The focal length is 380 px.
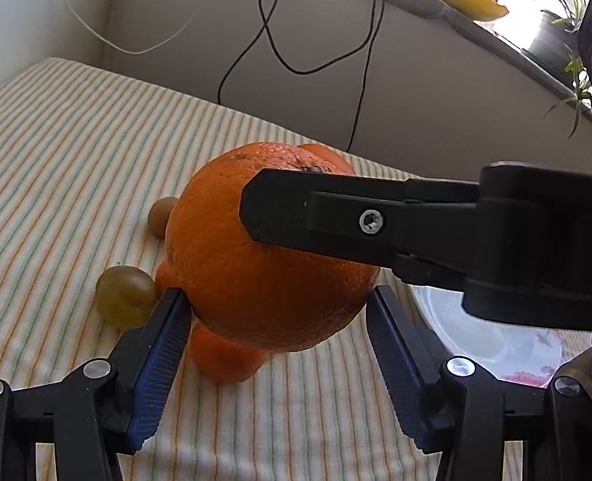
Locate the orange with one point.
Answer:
(267, 252)

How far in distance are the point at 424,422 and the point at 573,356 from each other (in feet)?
1.194

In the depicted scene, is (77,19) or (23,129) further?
(77,19)

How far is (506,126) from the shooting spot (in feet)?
1.887

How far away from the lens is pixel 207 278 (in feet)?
0.333

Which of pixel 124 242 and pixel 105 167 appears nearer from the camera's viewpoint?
pixel 124 242

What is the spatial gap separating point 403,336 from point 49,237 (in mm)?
202

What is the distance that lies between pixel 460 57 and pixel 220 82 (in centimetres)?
36.9

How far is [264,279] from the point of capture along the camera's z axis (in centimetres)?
9.7

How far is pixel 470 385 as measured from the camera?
0.071 meters

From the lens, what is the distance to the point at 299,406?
0.619ft

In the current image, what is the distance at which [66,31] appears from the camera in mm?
344

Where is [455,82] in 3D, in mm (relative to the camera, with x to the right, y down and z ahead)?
(255, -240, 524)

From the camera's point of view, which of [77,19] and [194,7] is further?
[194,7]

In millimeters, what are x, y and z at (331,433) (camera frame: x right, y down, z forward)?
(19, 102, 183)

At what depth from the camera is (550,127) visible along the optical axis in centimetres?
57.2

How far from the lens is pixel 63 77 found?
294 mm

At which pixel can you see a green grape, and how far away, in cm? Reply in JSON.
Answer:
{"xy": [126, 294], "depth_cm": 16.9}

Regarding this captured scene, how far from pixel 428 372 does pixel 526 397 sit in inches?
0.98
